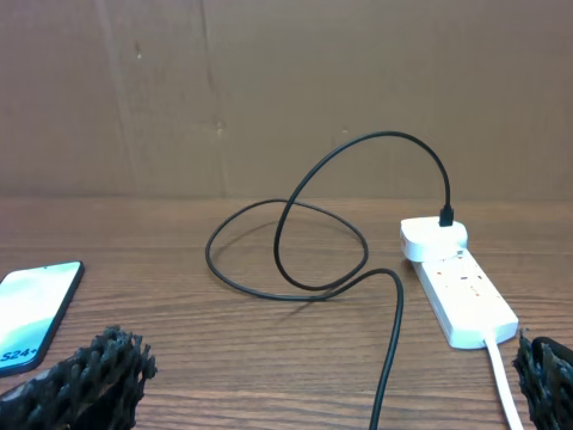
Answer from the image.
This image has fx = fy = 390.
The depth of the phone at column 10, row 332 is 0.341 m.
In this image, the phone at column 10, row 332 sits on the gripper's left.
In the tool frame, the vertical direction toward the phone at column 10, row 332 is down.
